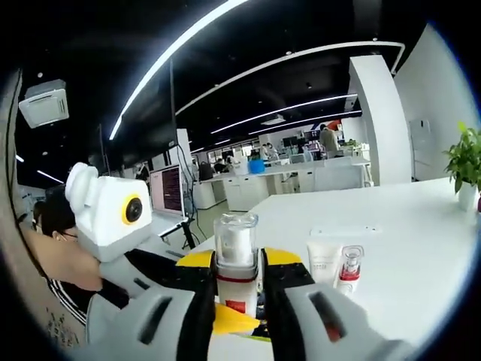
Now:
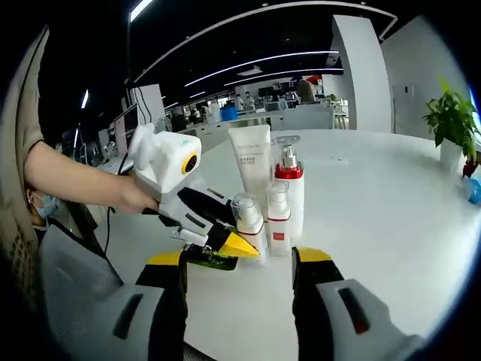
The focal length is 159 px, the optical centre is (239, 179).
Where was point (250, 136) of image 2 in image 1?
[323, 249]
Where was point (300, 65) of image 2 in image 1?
[321, 112]
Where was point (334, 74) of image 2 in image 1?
[352, 117]
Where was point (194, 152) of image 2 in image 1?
moved
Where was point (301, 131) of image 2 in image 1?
[332, 194]
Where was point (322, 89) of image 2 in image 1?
[343, 134]
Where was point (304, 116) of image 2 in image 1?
[332, 173]
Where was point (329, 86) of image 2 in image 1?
[349, 130]
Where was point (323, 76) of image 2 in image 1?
[343, 120]
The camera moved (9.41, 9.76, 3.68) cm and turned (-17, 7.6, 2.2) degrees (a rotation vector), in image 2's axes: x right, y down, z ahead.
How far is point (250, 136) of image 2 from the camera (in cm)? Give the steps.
In image 1: (323, 249)
Lens distortion: too large to triangulate
Depth ≈ 20.8 cm
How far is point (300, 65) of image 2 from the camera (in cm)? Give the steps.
In image 1: (321, 112)
Lens distortion: too large to triangulate
Depth ≈ 416.0 cm
